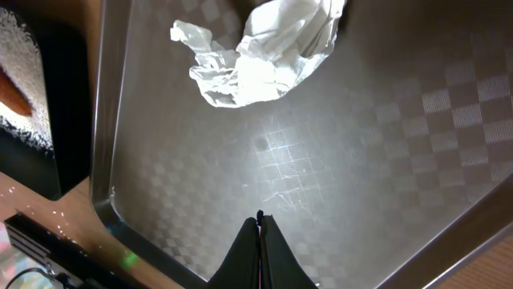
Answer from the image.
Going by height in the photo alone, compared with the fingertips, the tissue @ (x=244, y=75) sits higher.
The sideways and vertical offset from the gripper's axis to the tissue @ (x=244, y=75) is 0.5 centimetres left and 4.9 centimetres up.
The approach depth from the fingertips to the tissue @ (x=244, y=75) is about 5.4 centimetres.
